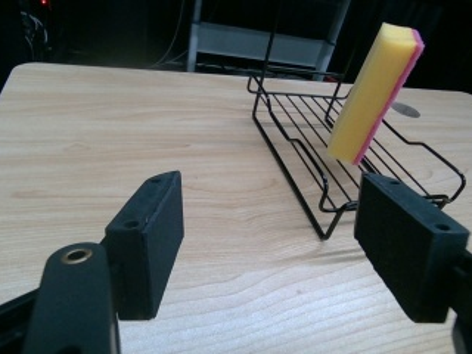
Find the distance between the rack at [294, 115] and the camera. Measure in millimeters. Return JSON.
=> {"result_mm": 419}
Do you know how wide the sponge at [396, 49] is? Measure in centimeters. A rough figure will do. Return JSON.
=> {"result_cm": 3}
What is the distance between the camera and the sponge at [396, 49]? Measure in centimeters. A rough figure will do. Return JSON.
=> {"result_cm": 23}
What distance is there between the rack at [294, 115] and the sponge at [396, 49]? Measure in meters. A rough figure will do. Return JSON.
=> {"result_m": 0.19}
